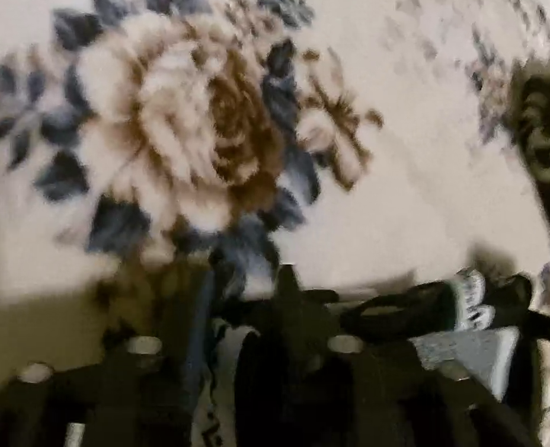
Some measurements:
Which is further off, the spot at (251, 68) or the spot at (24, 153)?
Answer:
The spot at (251, 68) lies farther out.
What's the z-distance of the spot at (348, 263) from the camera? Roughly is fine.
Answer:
It's roughly 194 mm from the lens.
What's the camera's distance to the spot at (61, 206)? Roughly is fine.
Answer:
126 mm from the camera.
